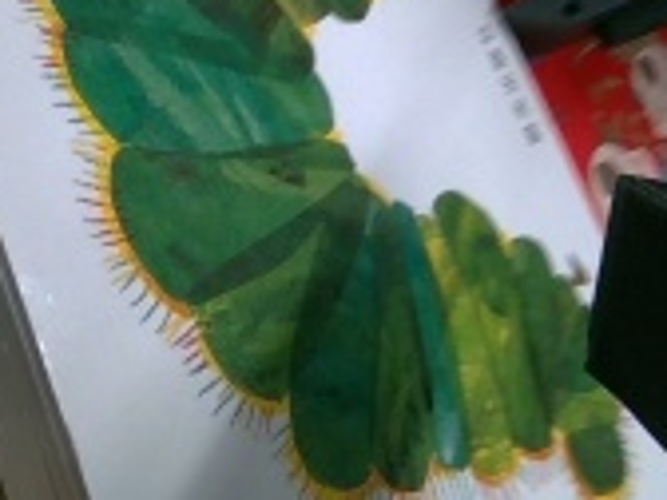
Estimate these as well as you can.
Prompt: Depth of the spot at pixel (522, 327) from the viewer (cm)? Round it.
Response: 15 cm.

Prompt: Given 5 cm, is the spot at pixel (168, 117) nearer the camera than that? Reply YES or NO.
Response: NO.

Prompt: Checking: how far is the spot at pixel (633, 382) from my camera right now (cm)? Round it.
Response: 10 cm.

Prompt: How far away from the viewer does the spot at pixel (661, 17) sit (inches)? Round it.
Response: 7 in.

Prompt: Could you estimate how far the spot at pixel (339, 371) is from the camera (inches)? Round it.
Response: 5 in.

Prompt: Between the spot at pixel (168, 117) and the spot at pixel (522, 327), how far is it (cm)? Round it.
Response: 7 cm.

